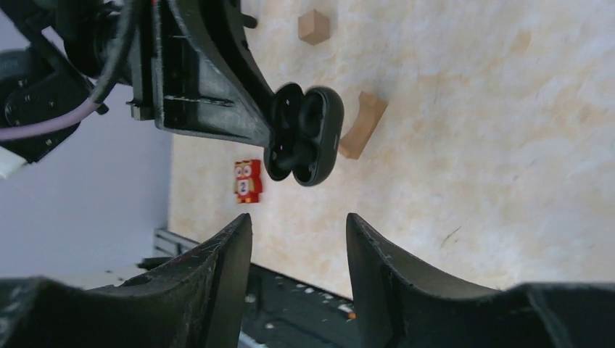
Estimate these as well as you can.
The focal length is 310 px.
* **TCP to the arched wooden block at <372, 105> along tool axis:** 201 mm
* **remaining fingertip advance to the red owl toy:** 232 mm
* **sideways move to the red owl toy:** 88 mm to the left
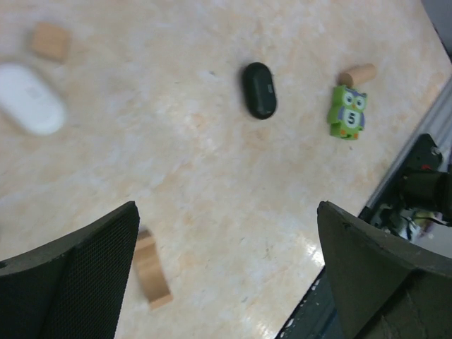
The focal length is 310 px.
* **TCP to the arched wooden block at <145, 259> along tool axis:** 53 mm
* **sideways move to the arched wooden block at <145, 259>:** 88 mm to the left
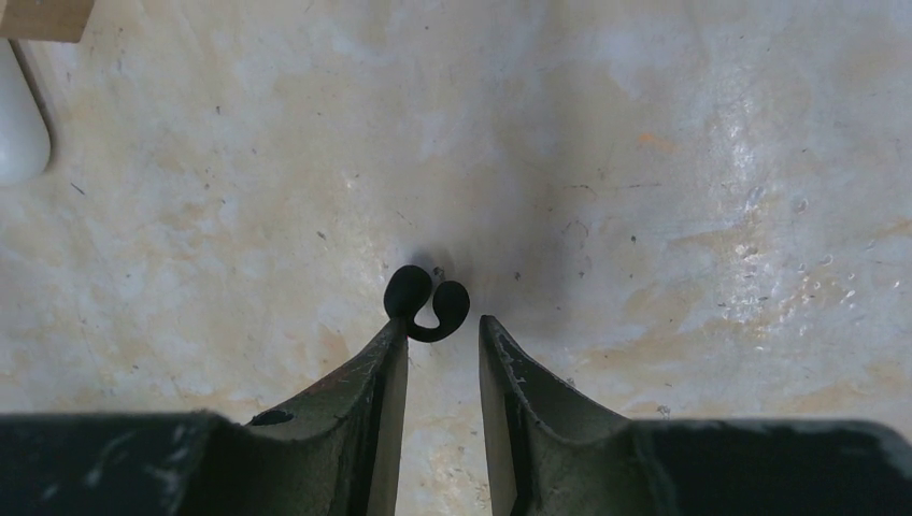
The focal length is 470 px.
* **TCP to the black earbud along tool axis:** 10 mm
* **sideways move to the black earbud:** 11 mm to the left
